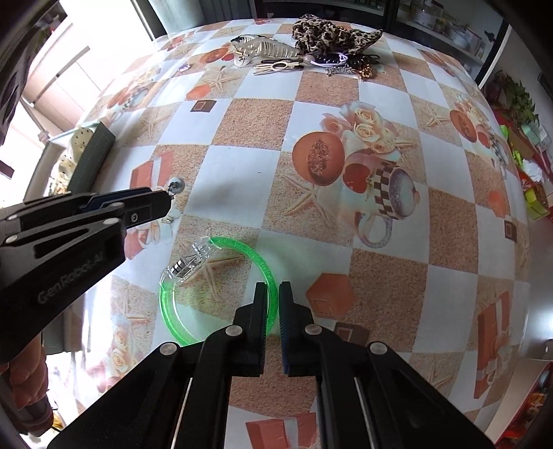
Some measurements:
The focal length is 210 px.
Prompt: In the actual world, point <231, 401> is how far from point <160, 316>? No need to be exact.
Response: ~8 cm

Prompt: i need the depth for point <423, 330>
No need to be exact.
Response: 12 cm from the camera.

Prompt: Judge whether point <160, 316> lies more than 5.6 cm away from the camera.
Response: yes

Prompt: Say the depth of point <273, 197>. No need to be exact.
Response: About 15 cm from the camera.

